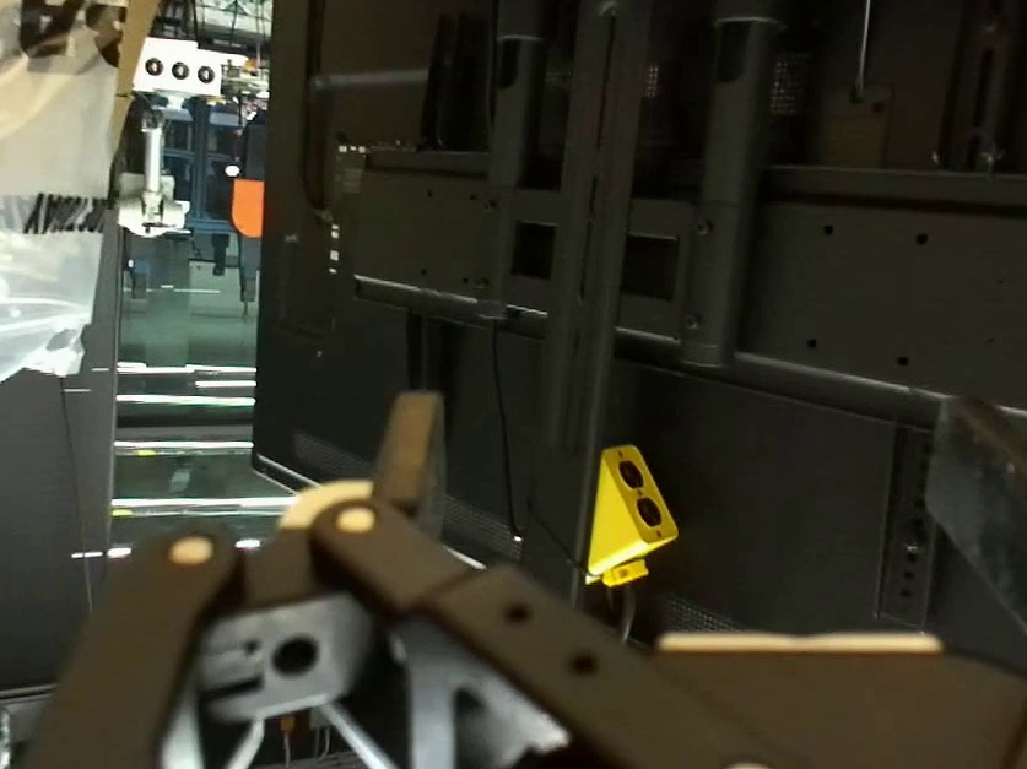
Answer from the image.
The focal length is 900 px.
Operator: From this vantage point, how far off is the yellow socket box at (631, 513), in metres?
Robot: 0.806 metres.
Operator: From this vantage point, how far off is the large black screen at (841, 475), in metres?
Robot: 0.715 metres.
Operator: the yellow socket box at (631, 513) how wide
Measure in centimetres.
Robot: 7.5 centimetres.
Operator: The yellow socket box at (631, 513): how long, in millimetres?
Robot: 116 millimetres.
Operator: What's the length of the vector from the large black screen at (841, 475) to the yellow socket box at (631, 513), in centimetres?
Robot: 18.7 centimetres.
